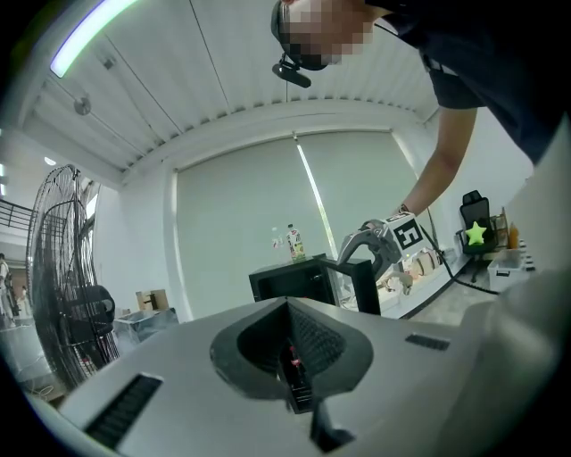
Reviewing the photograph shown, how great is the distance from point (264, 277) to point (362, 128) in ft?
7.91

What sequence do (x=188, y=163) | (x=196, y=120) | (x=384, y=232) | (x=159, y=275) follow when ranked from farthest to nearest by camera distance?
(x=188, y=163) → (x=196, y=120) → (x=159, y=275) → (x=384, y=232)

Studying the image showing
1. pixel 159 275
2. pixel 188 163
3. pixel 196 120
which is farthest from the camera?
pixel 188 163

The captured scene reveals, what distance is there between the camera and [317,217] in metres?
1.43

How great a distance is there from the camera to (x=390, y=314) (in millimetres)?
1043

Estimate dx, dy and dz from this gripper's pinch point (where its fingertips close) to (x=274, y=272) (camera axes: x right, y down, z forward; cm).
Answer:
(-4.8, 14.8, 52.4)

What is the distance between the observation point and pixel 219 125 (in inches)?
54.40

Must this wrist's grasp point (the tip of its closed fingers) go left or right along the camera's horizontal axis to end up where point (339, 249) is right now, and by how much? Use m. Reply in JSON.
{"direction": "right", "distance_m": 0.595}

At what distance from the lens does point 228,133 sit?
1448 mm

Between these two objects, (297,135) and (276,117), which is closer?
(276,117)

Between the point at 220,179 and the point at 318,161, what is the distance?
1.23 meters

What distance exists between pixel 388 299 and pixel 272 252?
130.1 centimetres

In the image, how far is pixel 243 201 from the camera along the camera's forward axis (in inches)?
58.28

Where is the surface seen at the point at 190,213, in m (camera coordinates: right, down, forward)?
(-1.139, -0.212, 1.480)

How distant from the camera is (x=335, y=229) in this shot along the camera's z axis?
1.40 m

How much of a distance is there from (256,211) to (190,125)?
1.52 meters

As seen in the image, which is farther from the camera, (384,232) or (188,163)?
(188,163)

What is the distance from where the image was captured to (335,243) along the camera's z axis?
1380mm

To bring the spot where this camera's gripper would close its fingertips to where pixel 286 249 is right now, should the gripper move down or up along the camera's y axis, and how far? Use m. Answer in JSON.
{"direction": "down", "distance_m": 0.059}

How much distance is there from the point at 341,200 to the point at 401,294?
3.992 feet

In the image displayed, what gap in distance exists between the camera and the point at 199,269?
137.1 cm

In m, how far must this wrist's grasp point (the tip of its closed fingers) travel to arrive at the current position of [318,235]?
1.34

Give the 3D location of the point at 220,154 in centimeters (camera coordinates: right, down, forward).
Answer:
(-83.8, -103.3, 160.0)

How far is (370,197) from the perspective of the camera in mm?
1449

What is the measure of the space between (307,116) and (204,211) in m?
1.79

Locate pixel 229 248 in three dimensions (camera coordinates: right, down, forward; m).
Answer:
(-0.571, 0.192, 1.400)
